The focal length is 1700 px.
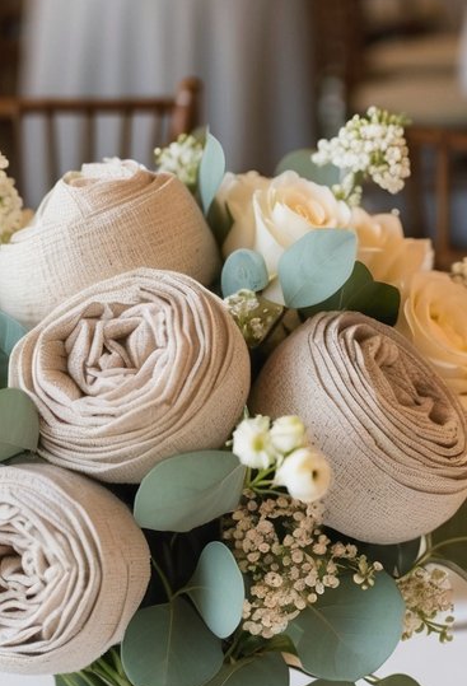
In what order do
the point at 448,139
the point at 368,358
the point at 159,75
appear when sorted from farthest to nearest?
the point at 159,75 > the point at 448,139 > the point at 368,358

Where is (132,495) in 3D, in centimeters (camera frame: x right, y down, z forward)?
(-4, 7, 76)

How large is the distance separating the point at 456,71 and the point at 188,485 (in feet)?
17.8

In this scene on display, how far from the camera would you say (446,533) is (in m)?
0.84

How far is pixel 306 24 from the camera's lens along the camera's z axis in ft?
18.6

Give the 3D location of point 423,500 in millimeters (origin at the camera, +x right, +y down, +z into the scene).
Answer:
(82, 68, 732)

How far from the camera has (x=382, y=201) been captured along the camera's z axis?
531cm

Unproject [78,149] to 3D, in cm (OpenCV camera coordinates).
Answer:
(-49, -60, 536)

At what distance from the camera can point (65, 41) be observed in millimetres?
5428

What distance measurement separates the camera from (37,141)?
5.50m

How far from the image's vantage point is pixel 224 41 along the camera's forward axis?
5414 millimetres

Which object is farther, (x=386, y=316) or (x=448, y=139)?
(x=448, y=139)

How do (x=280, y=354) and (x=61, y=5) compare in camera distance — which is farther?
(x=61, y=5)

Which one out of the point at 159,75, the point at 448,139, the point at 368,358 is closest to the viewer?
the point at 368,358

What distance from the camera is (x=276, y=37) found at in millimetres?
5550

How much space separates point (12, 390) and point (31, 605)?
92 millimetres

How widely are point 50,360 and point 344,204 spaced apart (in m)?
0.21

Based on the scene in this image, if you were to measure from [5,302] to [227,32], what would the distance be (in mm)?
4700

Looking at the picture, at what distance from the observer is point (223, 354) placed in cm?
71

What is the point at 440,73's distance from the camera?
5.95m

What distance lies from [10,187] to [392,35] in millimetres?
6246

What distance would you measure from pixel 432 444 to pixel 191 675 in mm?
144

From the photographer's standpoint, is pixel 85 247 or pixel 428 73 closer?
pixel 85 247
